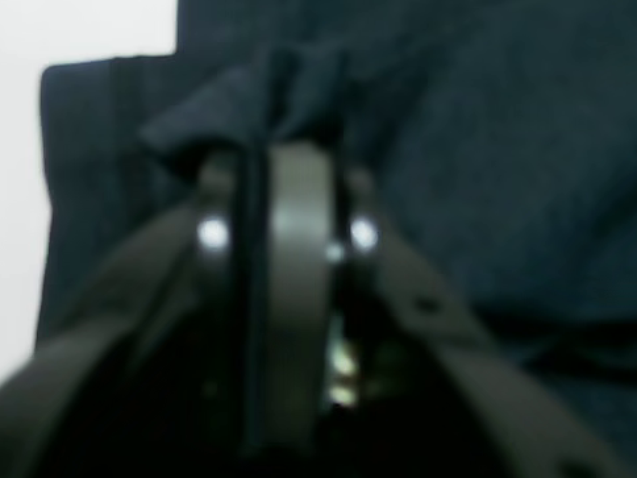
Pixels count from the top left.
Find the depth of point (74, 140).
Approximately 0.153 meters.

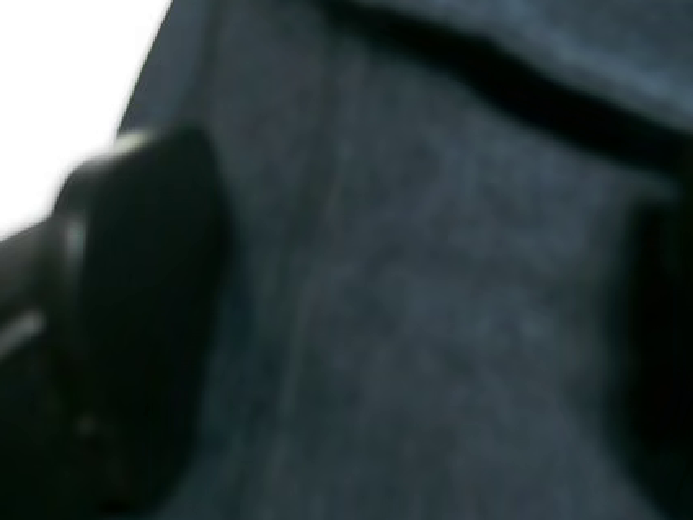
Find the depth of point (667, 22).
Approximately 0.111 meters.

